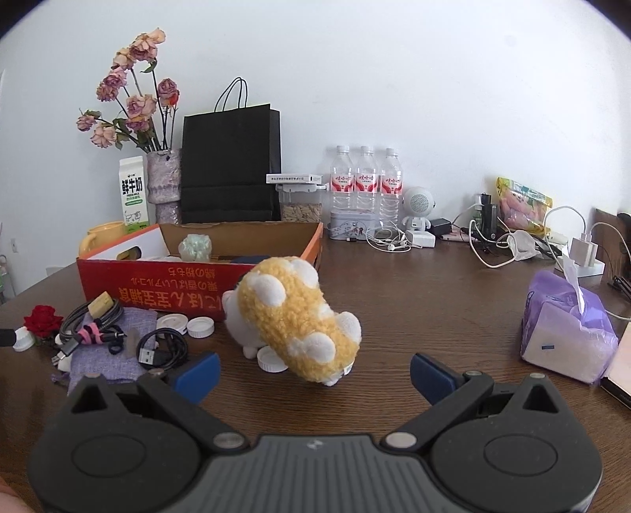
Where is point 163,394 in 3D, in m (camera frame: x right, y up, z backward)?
(-0.044, -0.031, -0.071)

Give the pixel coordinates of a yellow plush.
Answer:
(294, 312)

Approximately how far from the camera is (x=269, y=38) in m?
0.603

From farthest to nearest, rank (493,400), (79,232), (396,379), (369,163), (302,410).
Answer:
(79,232)
(369,163)
(396,379)
(302,410)
(493,400)

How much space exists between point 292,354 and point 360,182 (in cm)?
60.1

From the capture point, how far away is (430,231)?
0.720 metres

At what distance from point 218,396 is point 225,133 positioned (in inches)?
25.30

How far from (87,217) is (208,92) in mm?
673

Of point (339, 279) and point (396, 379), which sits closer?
point (396, 379)

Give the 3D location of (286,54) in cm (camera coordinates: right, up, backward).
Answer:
(-8.2, 63.8, -62.3)

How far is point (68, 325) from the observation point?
24.8cm

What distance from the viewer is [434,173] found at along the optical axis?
0.711m

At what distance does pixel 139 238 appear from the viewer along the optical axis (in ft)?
1.486

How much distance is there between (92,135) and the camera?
527mm

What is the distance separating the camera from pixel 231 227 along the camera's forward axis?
50.0 cm

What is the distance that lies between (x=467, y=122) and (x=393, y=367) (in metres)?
0.741

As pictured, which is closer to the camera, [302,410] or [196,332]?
[302,410]

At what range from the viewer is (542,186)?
2.187 feet
